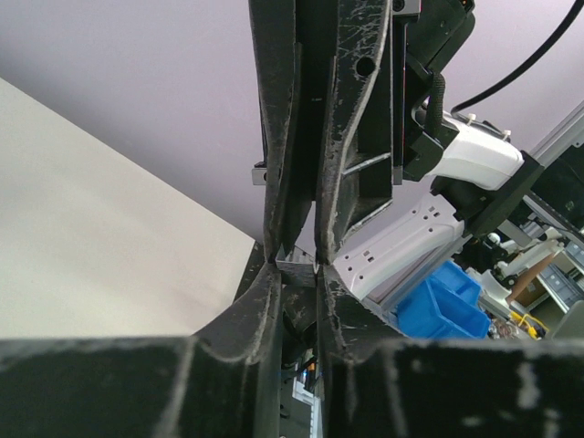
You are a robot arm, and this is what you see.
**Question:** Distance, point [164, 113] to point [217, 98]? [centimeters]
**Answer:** 10.8 centimeters.

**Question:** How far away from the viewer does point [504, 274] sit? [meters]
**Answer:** 1.349 meters.

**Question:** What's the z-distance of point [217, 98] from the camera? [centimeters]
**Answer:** 73.5 centimeters.

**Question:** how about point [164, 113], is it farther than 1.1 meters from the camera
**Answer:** No.

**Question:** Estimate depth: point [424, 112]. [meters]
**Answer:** 0.303 meters.

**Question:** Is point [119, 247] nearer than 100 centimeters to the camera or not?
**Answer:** Yes.

